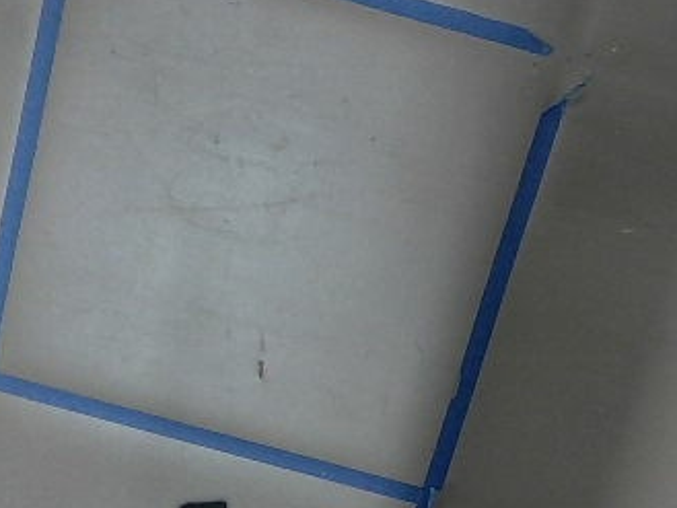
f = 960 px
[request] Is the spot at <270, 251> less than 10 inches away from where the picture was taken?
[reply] No
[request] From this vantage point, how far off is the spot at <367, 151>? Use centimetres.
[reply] 45.7 centimetres
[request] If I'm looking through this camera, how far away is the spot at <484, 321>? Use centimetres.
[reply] 47.3 centimetres
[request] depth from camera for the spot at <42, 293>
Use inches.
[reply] 19.5 inches
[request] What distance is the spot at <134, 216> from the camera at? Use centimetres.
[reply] 47.9 centimetres
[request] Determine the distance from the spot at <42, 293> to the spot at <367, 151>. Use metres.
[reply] 0.178 metres
